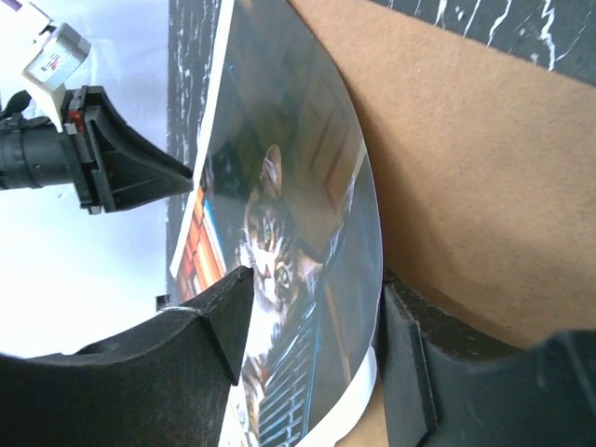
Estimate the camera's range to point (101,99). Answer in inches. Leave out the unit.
13.3
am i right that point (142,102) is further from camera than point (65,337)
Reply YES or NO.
NO.
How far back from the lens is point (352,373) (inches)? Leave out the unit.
7.8
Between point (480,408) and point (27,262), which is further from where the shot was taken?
point (27,262)
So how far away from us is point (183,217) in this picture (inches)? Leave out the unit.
19.6
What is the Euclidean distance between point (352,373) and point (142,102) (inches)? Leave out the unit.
18.3
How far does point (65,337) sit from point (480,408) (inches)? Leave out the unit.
26.9
